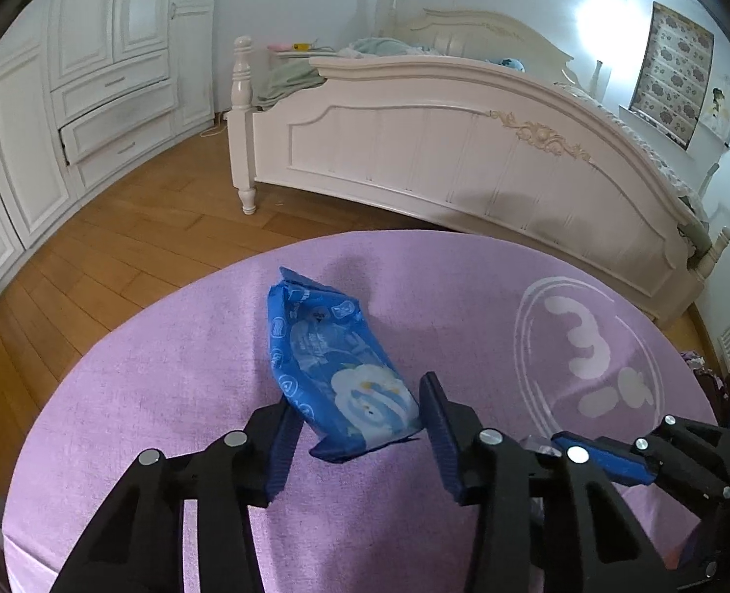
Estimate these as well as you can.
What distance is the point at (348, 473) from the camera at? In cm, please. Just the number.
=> 10.7
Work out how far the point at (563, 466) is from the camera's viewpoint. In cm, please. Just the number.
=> 6.1
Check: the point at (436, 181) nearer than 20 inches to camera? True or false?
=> false
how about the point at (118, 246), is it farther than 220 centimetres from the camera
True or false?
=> false
